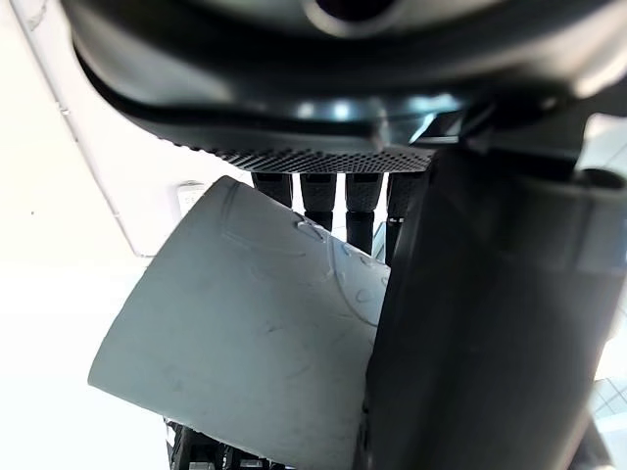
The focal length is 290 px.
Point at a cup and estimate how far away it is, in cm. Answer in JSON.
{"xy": [244, 323], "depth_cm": 6.9}
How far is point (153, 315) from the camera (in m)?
0.065
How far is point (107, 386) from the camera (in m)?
0.064
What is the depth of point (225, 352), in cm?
6.7
